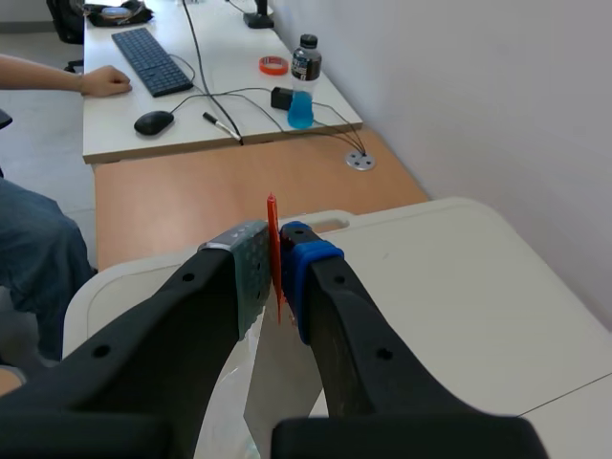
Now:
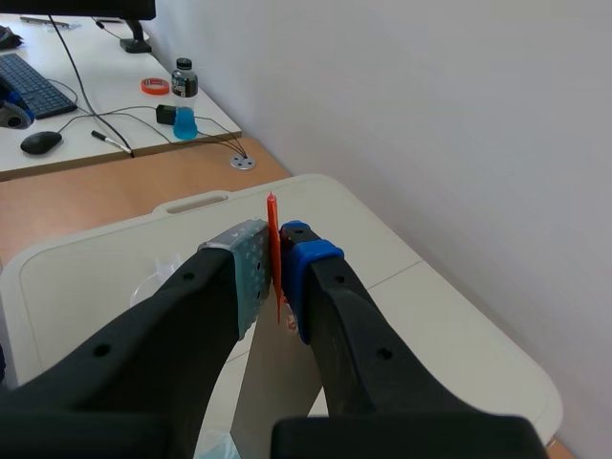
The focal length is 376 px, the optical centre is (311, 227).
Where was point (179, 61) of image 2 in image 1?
[303, 38]
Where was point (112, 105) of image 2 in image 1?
[227, 85]
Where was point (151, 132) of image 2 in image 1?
[264, 117]
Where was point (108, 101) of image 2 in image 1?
[224, 81]
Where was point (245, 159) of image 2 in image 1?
[363, 157]
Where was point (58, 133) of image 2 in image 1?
[171, 113]
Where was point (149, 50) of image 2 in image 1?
[271, 25]
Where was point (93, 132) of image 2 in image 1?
[204, 114]
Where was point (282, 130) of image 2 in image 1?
[414, 127]
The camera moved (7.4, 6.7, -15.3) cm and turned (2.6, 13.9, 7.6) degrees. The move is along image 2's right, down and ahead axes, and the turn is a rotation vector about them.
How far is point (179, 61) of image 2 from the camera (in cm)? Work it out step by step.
In image 1: (303, 38)
Lens distortion: small
Without the rotation = (303, 38) rotated by (-2.6, -13.9, -7.6) degrees = (186, 60)
Parallax in x = 186 - 179 = 7 px, too small to triangulate
Estimated depth ≈ 97.9 cm
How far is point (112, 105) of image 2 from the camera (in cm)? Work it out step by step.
In image 1: (227, 85)
Lens distortion: small
Without the rotation = (227, 85) rotated by (-2.6, -13.9, -7.6) degrees = (107, 111)
Parallax in y = 111 - 105 = 6 px, too small to triangulate
Estimated depth ≈ 114.0 cm
